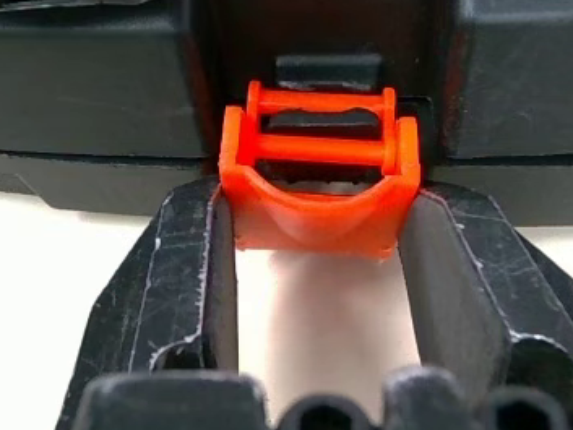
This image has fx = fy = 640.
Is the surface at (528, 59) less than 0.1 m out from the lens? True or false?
True.
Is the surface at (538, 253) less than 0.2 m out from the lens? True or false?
True.
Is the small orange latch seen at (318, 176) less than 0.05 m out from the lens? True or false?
False.
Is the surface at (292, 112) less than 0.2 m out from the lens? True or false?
True.
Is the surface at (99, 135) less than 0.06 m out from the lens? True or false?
False.
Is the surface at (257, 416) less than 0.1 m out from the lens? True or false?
True.
